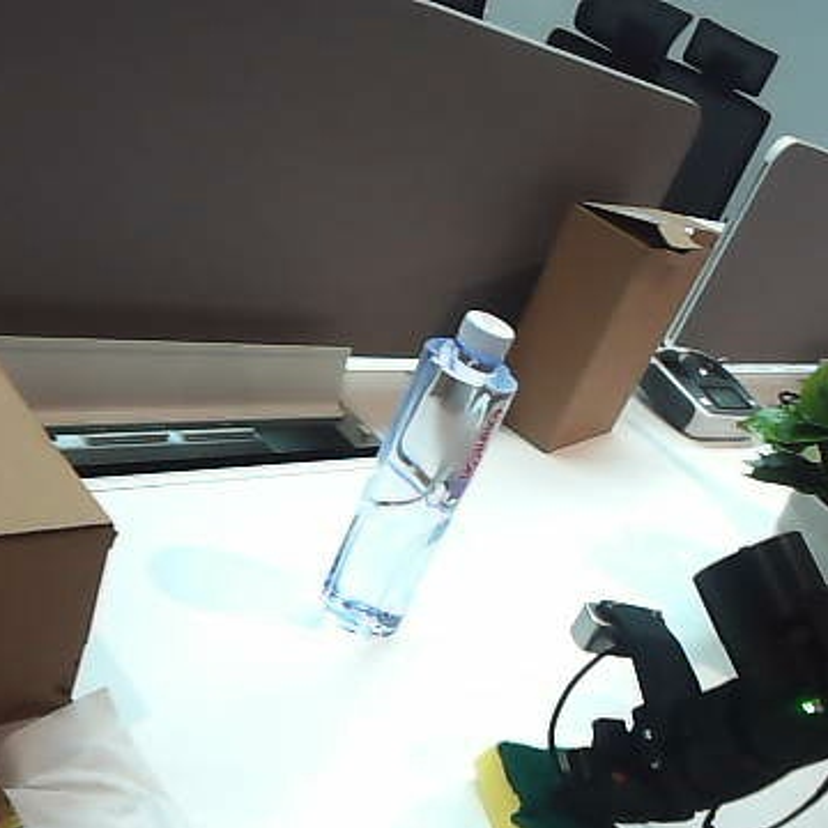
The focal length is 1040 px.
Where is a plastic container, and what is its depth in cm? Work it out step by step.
Pixel: (461, 389)
Opposite edges: (379, 451), (464, 493)
Span in the image = sqrt((464 - 379)**2 + (493 - 451)**2) = 95 px
True span ~ 6.0 cm
Distance = focal length * true span / span in the image = 1040 * 6.0 / 95 = 65.7 cm
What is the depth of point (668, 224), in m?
1.05
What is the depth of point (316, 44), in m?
0.77
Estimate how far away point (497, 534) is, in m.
0.92
